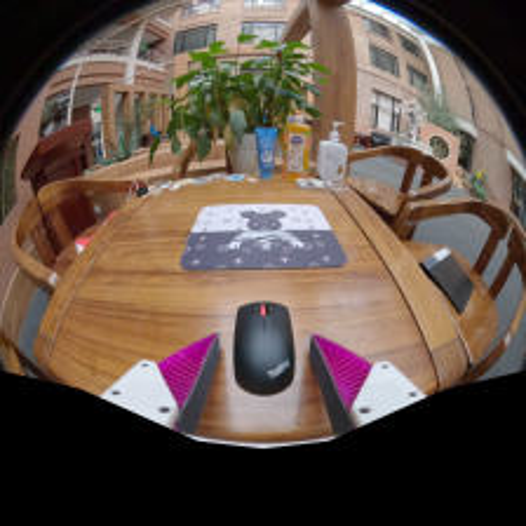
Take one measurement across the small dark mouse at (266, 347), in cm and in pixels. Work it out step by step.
True size ~ 5.0 cm
Edges: (235, 347), (292, 347)
Size in pixels = 292 - 235 = 57 px
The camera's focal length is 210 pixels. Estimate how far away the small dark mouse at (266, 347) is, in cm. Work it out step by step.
Distance = focal length * true size / size in pixels = 210 * 5.0 / 57 = 18.4 cm
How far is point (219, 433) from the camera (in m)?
0.12
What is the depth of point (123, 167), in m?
1.81
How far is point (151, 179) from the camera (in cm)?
147.8
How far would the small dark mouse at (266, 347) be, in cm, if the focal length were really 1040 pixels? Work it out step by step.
Distance = focal length * true size / size in pixels = 1040 * 5.0 / 57 = 91.2 cm
